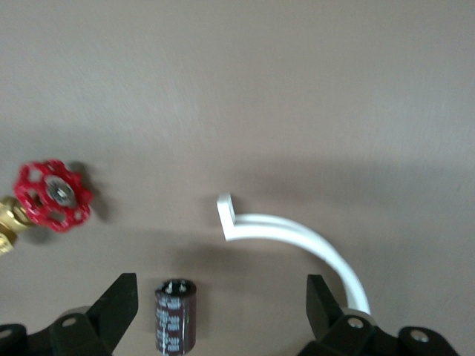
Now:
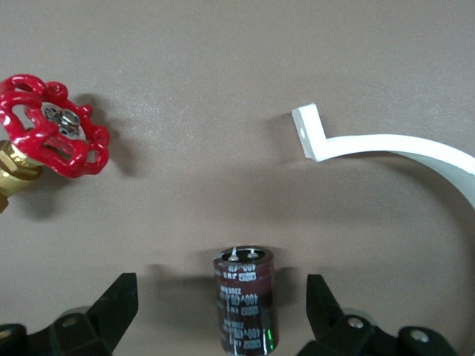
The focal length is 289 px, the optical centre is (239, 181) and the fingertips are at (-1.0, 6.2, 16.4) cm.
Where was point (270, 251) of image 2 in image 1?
[195, 285]
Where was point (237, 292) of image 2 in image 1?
[166, 315]
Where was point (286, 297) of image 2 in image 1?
[204, 316]
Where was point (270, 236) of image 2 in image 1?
[198, 274]
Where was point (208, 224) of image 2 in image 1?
[157, 261]
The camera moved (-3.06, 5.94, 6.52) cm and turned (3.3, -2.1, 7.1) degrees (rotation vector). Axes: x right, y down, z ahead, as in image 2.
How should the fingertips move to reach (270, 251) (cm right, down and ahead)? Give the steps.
Match in image 1: (195, 285)
Lens distortion: small
With the camera's turn undone = (195, 285) rotated by (-3.3, 2.1, -7.1) degrees = (219, 308)
Parallax in y = 308 − 251 = 57 px
Pixels from centre = 308 − 181 = 127 px
Depth = (focal length × move down − pixels from centre × move ahead) / parallax = (289 × 5.94 − 127 × 6.52) / 57 = (1716.66 − 828.04) / 57 = 888.62 / 57 = 15.6 cm
Right of the camera = (x − centre x) × depth / focal length = (270 − 239) × 15.6 / 289 = 1.7 cm
Down from the camera = (y − centre y) × depth / focal length = (251 − 181) × 15.6 / 289 = 3.8 cm
From the fingertips = (right, down, depth) − fingertips = (1.7, 3.8, 15.6) − (-1.0, 6.2, 16.4) = (2.7, -2.4, -0.8) cm
Is that point where the fingertips would close? no
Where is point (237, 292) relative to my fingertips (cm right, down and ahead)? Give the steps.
Match in image 1: (166, 315)
Lens distortion: small
With the camera's turn undone = (166, 315) rotated by (-3.3, 2.1, -7.1) degrees = (194, 342)
Parallax in y = 342 − 292 = 50 px
Pixels from centre = 342 − 181 = 161 px
Depth = (focal length × move down − pixels from centre × move ahead) / parallax = (289 × 5.94 − 161 × 6.52) / 50 = (1716.66 − 1049.72) / 50 = 666.94 / 50 = 13.3 cm
Right of the camera = (x − centre x) × depth / focal length = (237 − 239) × 13.3 / 289 = -0.1 cm
Down from the camera = (y − centre y) × depth / focal length = (292 − 181) × 13.3 / 289 = 5.1 cm
From the fingertips = (right, down, depth) − fingertips = (-0.1, 5.1, 13.3) − (-1.0, 6.2, 16.4) = (0.9, -1.1, -3.1) cm
Is that point where the fingertips would close? maybe
